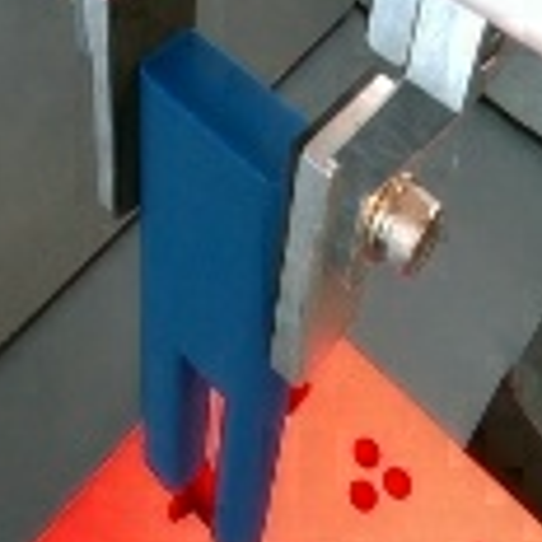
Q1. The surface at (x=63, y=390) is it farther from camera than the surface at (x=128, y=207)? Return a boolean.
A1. true

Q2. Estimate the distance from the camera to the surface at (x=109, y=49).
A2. 5.4 in

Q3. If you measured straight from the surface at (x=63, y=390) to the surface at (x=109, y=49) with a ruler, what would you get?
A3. 13.5 in

